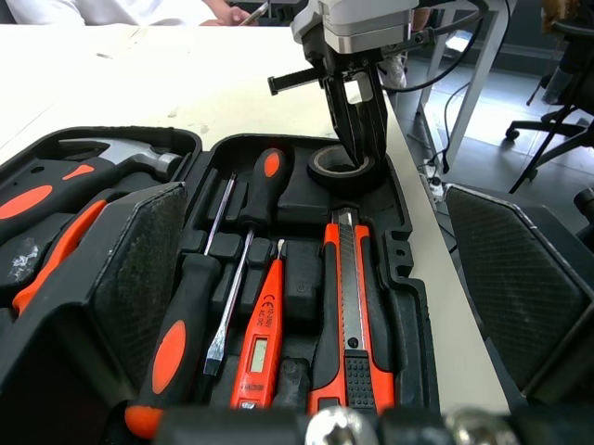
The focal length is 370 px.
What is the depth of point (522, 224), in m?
0.068
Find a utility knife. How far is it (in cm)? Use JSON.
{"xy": [352, 305], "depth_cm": 19.0}
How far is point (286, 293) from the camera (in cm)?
19.7
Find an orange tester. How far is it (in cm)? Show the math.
Pixel: (263, 324)
Edges: (246, 329), (282, 336)
Size in the image = √((282 - 246)² + (336 - 329)²) = 37 px
Physical size ≈ 1.8 cm
Distance from the camera = focal length × physical size / size in the image = 370 × 1.8 / 37 = 18.0 cm
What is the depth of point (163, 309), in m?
0.080
